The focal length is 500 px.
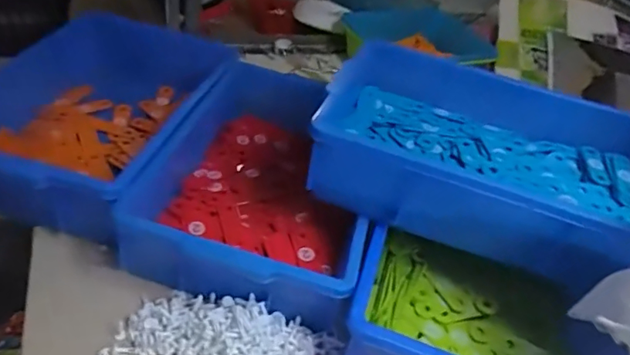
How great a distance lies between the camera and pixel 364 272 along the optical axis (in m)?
0.489

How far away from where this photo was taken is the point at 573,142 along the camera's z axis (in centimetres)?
63.6

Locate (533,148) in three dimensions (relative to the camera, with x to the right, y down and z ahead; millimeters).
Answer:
(274, -36, 630)

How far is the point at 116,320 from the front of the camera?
0.488 metres

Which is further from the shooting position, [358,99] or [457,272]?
[358,99]

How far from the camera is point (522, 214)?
1.516ft

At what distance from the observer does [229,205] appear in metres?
0.613

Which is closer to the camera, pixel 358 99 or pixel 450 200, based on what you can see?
pixel 450 200

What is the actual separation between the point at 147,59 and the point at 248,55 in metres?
0.218

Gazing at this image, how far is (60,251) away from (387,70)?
440 mm

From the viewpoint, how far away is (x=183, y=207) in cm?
59.1

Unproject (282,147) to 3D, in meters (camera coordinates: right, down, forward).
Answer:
(-0.049, -0.046, 0.753)

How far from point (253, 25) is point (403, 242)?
650mm

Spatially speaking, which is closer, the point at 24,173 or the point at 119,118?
the point at 24,173

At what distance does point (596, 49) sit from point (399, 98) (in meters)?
0.654

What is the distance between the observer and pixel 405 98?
0.667 meters

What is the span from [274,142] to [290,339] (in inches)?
13.38

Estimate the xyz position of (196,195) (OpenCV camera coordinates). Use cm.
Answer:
(-14.5, 2.2, 61.6)

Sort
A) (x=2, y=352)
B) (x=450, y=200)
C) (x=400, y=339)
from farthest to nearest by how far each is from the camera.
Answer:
1. (x=2, y=352)
2. (x=450, y=200)
3. (x=400, y=339)

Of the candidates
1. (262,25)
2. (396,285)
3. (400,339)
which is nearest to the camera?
(400,339)

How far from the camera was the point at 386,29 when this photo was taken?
103.4cm

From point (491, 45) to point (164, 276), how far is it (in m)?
0.858

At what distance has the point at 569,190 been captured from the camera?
1.805 feet
